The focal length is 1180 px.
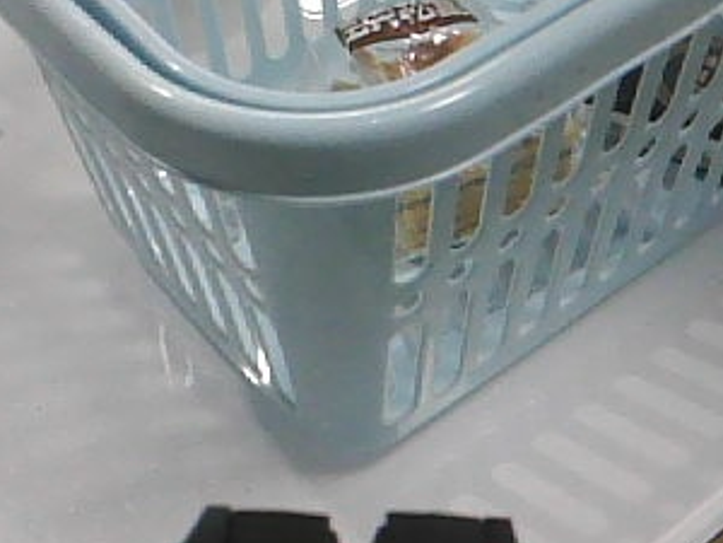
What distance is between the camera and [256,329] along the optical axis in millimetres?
363

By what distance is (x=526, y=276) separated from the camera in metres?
0.376

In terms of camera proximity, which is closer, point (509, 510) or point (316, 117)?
point (316, 117)

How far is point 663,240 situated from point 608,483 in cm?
9.9

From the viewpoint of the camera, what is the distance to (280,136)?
0.800ft

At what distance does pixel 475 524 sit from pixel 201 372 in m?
0.326

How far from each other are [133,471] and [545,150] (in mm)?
183

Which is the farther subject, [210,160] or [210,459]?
[210,459]

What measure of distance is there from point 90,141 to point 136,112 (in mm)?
151

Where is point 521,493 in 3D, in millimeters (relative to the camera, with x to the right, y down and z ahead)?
(53, 74, 390)

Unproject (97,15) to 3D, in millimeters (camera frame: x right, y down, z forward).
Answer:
(-59, -57, 267)

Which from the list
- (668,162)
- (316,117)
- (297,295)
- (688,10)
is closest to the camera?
(316,117)

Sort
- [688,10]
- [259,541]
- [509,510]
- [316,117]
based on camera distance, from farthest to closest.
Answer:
[509,510]
[688,10]
[316,117]
[259,541]

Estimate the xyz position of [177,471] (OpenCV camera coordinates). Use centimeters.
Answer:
(-6.3, 6.9, 40.3)

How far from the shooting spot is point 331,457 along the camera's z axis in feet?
1.321

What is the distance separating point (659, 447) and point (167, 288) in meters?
0.186

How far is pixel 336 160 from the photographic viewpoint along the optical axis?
0.246 m

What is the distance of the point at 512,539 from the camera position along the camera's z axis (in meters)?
0.109

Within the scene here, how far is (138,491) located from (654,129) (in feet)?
0.675

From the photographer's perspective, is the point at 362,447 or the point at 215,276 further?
the point at 362,447

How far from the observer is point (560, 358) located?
1.392 ft

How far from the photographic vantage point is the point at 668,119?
1.201 feet

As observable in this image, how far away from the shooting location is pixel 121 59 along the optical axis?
0.256 meters
